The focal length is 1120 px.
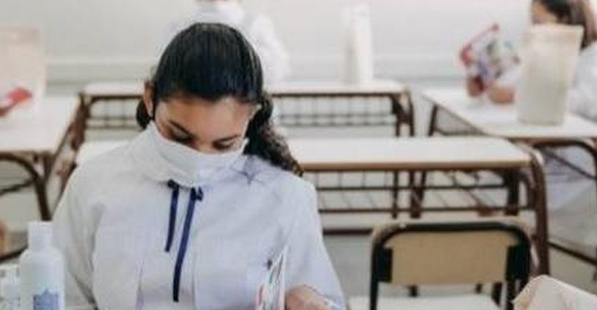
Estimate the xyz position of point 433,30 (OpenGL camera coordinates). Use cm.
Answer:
(57, 53, -481)

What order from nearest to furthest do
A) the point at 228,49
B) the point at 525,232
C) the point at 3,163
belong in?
the point at 228,49, the point at 525,232, the point at 3,163

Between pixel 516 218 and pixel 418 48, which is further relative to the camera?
pixel 418 48

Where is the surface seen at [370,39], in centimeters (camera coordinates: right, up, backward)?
(28, 45, -436)

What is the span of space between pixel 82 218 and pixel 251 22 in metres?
2.70

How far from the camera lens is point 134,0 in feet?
15.2

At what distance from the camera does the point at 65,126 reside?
3.50 metres

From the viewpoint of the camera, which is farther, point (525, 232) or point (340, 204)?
point (340, 204)

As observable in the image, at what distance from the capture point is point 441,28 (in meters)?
4.81

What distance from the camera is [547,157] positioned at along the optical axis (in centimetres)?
382

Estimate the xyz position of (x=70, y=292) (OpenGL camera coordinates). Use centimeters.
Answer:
(-36, -22, -177)

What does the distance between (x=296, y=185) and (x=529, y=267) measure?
66cm

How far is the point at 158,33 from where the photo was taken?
468 centimetres

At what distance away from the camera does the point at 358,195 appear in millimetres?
4927

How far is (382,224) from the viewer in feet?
7.23

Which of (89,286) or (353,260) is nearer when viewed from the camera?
(89,286)

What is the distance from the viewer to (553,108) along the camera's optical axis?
11.5 ft

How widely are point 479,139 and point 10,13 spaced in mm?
2168

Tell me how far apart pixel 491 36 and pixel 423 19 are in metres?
0.84

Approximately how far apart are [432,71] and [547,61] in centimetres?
137

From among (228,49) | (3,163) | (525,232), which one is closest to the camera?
(228,49)

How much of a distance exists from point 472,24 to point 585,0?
976mm

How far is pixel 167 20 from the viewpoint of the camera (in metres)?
4.67
